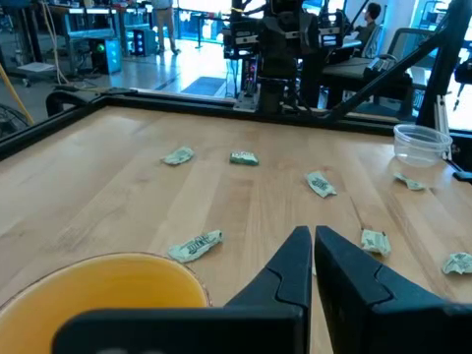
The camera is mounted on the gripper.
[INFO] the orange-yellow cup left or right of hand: left
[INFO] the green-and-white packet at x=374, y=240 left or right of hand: right
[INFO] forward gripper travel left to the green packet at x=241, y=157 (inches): 15.9
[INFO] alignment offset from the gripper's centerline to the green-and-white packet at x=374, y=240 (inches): 3.8 to the right, 5.3 down
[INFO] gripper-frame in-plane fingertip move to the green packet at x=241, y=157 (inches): 2.9 to the left, 3.5 down
